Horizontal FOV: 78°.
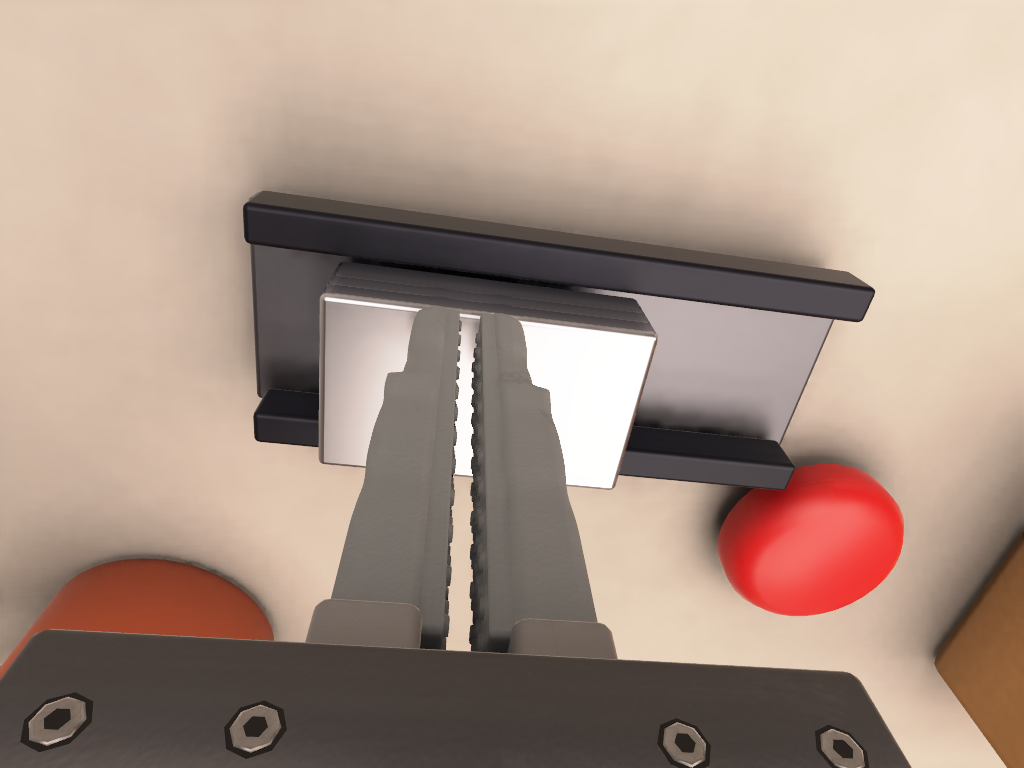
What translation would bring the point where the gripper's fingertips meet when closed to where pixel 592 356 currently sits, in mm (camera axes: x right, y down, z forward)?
(34, 4, 4)

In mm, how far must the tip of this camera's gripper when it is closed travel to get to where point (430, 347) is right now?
28

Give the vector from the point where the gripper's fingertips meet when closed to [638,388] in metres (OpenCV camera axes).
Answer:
(0.047, 0.013, 0.010)

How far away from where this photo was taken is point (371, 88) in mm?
193

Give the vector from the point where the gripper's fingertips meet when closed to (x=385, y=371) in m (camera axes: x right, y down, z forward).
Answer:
(-0.022, 0.008, 0.003)

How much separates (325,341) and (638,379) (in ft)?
0.28

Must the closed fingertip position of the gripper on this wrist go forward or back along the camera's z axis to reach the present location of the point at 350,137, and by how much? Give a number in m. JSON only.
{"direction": "forward", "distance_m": 0.032}

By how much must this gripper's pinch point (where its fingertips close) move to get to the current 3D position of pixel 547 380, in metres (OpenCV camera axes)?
(0.022, 0.011, 0.007)

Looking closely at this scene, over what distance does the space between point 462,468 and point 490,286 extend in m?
0.05

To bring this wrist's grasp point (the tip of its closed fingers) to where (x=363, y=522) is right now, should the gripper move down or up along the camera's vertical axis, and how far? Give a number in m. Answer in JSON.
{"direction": "down", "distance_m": 0.031}

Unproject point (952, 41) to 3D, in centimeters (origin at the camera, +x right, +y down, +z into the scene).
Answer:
(13.6, -10.6, 19.5)

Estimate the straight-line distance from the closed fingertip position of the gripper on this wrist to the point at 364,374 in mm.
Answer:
30

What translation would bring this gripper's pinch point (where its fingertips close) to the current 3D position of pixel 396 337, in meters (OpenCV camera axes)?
(-0.018, 0.000, -0.001)

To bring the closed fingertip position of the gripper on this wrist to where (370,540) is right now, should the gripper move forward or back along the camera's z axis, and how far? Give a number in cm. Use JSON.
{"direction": "back", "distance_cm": 8.1}

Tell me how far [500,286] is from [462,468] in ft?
0.18

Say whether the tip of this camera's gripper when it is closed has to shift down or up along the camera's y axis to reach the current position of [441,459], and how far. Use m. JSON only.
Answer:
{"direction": "down", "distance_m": 0.024}

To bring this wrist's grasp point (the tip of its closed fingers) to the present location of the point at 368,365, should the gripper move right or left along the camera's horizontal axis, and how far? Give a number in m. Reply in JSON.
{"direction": "left", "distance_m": 0.027}

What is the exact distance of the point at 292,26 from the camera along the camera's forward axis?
184 mm

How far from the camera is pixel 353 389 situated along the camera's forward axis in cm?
17.3

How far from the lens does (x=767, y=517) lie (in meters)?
0.25
